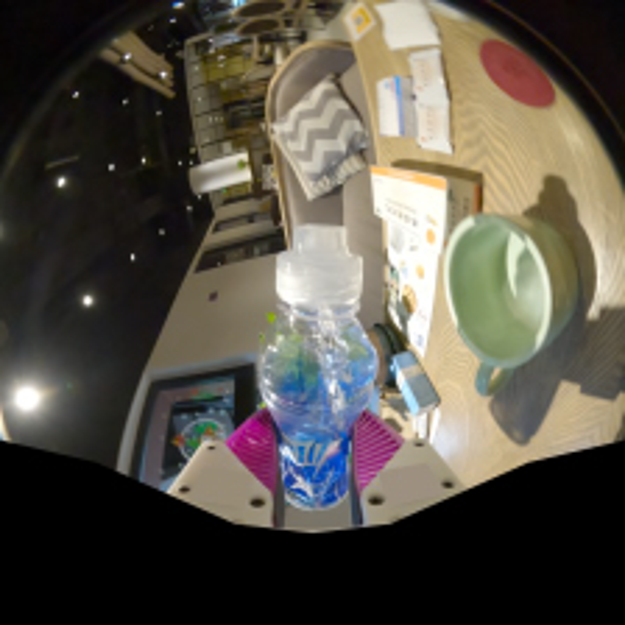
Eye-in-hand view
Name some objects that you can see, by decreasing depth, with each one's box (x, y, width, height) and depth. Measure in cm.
1. chevron patterned pillow: [271, 75, 97, 126]; 82.2 cm
2. small blue box: [391, 352, 50, 64]; 35.6 cm

